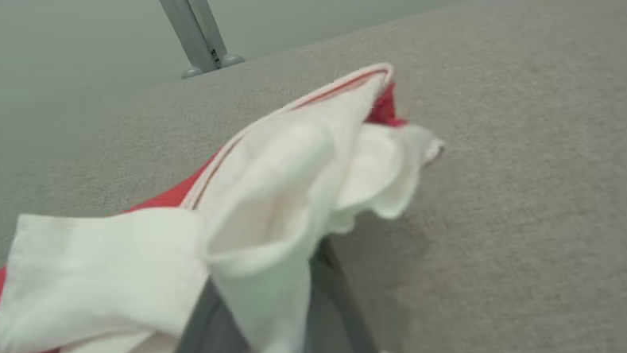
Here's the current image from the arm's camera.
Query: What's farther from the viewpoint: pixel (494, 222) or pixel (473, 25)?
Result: Pixel (473, 25)
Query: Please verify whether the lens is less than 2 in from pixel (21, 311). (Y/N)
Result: N
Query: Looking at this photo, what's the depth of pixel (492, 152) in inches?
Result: About 7.5 in
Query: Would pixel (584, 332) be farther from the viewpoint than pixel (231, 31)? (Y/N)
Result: N
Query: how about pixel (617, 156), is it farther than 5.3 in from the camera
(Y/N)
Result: Y
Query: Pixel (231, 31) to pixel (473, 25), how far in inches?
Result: About 16.3 in
